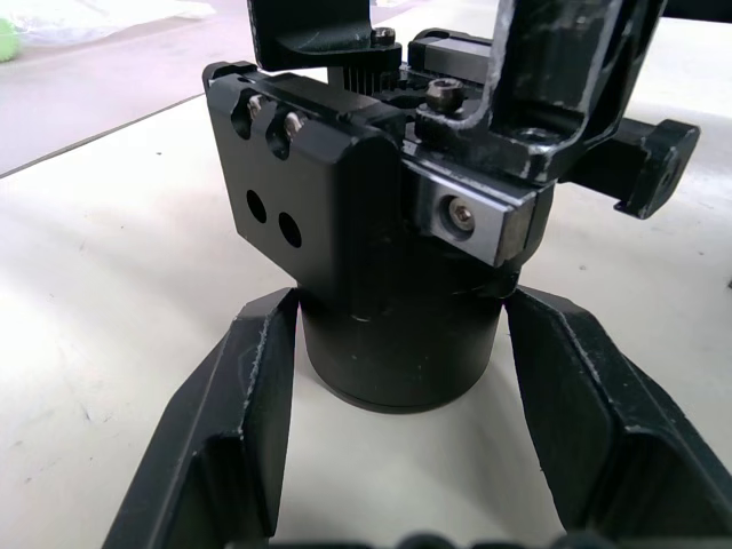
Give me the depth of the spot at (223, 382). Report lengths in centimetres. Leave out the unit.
6.3
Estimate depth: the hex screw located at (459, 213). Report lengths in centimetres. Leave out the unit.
5.7
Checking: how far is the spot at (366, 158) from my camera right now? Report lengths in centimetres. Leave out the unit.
5.9
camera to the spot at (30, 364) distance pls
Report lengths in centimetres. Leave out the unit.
10.8
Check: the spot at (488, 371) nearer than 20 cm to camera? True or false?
true
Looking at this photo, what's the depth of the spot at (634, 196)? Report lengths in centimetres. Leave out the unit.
6.8
